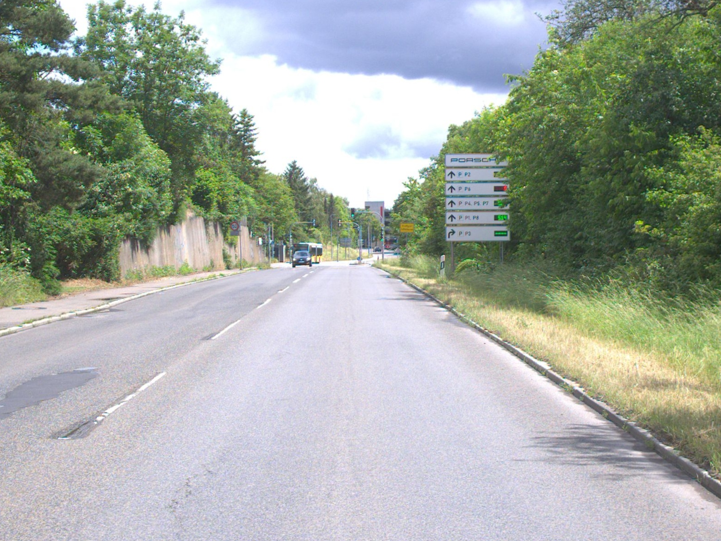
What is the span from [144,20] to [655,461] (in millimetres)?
65932

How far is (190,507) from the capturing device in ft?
30.1

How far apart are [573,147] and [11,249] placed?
15009mm

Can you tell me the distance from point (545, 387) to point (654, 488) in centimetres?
672

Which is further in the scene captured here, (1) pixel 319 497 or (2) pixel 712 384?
(2) pixel 712 384

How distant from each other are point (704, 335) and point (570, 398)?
5.57 m

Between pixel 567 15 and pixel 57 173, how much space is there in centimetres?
1530

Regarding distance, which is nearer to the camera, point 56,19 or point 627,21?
point 627,21

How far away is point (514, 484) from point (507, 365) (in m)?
9.31

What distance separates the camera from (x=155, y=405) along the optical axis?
1451 cm

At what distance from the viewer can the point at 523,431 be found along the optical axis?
42.5 feet

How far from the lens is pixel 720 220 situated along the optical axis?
89.9 ft

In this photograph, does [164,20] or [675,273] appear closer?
[675,273]

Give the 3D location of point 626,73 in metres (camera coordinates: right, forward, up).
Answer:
(6.19, 36.67, 4.56)

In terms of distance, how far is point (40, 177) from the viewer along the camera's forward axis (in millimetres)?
42316

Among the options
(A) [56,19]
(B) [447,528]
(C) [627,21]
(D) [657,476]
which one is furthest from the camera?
(A) [56,19]

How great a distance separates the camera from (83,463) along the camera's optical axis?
1072 centimetres

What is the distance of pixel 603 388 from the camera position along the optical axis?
15.3 m

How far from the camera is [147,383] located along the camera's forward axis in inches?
660

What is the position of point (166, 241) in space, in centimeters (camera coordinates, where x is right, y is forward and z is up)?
(-842, 6841, 124)

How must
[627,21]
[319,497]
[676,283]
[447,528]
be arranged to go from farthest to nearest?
[627,21] > [676,283] > [319,497] > [447,528]

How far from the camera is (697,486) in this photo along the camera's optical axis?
10151 millimetres

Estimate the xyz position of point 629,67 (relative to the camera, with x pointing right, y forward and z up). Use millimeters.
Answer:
(6198, 36410, 4641)
